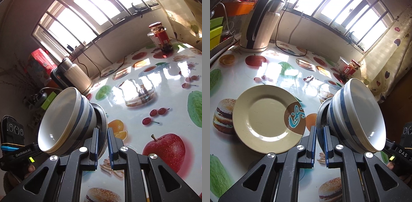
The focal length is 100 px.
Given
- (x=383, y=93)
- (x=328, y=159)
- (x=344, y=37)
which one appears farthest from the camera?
(x=383, y=93)

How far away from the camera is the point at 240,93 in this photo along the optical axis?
0.187m

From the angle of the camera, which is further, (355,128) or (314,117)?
(314,117)

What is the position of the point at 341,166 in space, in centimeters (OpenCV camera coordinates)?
(2.4, 5.3, 6.2)

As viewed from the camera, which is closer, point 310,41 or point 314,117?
point 314,117

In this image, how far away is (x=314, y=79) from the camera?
0.382m

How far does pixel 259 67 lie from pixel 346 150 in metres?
0.322

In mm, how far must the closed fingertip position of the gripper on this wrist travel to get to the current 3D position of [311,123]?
115

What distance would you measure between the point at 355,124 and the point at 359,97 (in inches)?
3.33

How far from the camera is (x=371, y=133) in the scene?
13.0 centimetres

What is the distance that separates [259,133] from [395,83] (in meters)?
1.253

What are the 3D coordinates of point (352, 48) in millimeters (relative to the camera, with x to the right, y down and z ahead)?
(328, -430, 632)

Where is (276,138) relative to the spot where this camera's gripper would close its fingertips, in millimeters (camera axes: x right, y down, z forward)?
(-73, 26, 26)

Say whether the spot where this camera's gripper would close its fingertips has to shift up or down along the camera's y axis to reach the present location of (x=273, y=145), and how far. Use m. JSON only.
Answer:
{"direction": "down", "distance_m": 0.033}

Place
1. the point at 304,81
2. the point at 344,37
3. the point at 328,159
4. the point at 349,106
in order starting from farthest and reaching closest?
the point at 344,37 → the point at 304,81 → the point at 349,106 → the point at 328,159

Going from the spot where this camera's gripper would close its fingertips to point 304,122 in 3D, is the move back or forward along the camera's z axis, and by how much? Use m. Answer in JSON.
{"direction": "forward", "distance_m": 0.064}

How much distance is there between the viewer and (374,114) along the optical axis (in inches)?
5.76

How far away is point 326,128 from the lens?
0.347 ft

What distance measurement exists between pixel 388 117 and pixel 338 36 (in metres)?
0.995

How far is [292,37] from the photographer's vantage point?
523mm

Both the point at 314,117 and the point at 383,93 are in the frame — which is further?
the point at 383,93

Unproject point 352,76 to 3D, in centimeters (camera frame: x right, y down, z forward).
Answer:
(33.1, -19.5, 69.3)

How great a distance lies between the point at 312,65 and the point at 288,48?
0.601ft

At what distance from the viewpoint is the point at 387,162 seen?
0.901ft

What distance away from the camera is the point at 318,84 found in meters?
0.376

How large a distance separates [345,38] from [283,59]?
50.7cm

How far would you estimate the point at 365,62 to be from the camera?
0.612 metres
